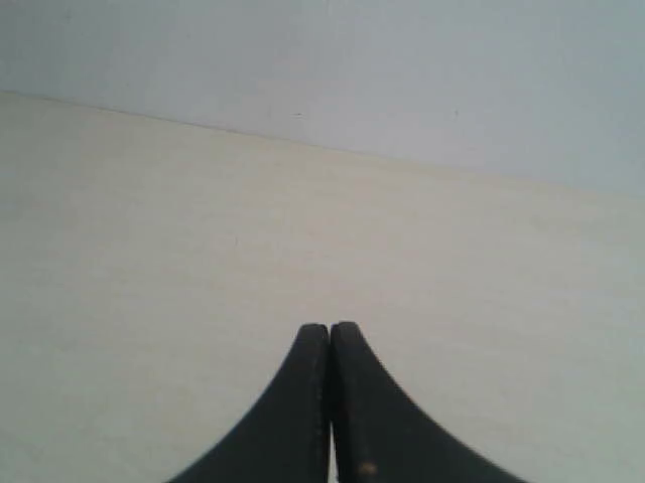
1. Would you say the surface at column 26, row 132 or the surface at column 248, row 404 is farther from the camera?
the surface at column 26, row 132
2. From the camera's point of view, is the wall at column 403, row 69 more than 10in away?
yep
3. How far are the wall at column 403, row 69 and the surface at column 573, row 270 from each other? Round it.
12in
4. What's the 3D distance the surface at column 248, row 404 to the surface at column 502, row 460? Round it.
6in
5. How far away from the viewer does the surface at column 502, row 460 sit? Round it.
12in
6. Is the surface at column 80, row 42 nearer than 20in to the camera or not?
nope
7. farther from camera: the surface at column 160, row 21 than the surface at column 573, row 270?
yep
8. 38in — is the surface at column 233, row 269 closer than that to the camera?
yep
